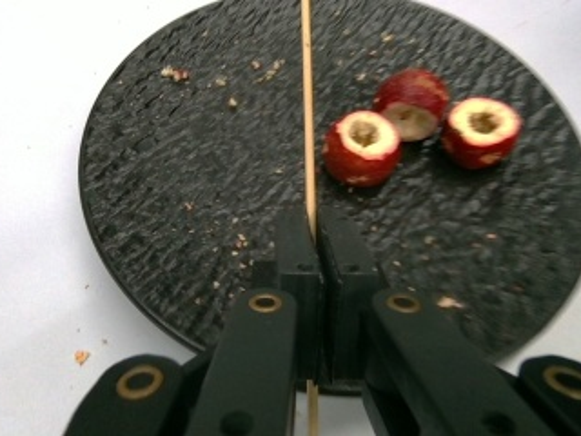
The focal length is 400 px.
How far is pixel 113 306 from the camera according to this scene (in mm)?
146

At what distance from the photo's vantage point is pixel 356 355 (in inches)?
3.13

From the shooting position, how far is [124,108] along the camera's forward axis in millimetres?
169

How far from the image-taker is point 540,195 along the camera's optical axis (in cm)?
16.1

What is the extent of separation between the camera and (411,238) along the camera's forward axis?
156 mm

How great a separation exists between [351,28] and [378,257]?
131mm

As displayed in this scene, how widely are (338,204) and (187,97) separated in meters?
0.087

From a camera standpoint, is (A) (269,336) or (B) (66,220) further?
(B) (66,220)

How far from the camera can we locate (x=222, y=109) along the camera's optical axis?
0.183 meters

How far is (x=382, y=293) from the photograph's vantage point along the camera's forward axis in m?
0.075

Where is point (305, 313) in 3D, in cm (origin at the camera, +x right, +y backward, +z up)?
(0.3, -8.0, -1.9)

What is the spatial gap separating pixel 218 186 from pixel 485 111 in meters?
0.116

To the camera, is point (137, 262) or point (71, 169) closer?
point (137, 262)

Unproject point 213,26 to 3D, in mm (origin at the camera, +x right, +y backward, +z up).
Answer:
(-40, -202, 99)

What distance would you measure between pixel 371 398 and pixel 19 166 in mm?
181

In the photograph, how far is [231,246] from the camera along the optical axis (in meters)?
0.147

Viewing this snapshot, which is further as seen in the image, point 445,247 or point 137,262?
point 445,247

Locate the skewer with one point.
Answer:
(307, 109)
